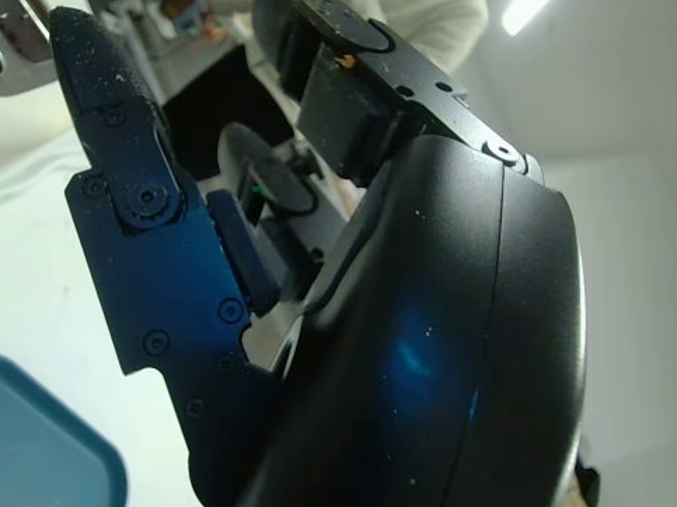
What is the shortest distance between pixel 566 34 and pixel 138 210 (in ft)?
12.740

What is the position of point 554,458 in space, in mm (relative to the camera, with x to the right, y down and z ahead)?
(28, 27, 61)

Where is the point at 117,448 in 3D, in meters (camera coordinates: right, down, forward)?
(-0.168, 0.149, 0.309)

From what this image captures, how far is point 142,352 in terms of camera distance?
2.61 inches

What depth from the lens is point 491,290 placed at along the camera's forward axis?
0.217ft

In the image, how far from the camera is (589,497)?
2652 millimetres

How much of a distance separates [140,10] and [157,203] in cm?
325.7

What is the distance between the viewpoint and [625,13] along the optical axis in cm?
282.5

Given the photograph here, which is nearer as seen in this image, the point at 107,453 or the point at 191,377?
the point at 191,377

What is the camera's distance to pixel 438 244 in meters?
0.066

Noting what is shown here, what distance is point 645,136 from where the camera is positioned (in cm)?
306.7

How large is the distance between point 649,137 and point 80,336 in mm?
3649

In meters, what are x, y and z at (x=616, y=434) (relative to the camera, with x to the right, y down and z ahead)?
(1.758, 1.155, 2.970)

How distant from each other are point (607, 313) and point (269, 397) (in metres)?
3.575

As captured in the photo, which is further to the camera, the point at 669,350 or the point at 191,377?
the point at 669,350

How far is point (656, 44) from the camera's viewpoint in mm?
2760

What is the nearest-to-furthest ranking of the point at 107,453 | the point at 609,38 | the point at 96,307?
the point at 107,453
the point at 96,307
the point at 609,38

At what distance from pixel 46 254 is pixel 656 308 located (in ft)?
11.989

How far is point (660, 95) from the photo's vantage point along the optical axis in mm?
2871

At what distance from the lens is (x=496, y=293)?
0.066 m

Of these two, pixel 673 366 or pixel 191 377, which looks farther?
pixel 673 366

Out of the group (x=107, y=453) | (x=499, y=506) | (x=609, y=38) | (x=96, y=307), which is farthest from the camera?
(x=609, y=38)

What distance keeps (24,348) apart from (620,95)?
3.711 m
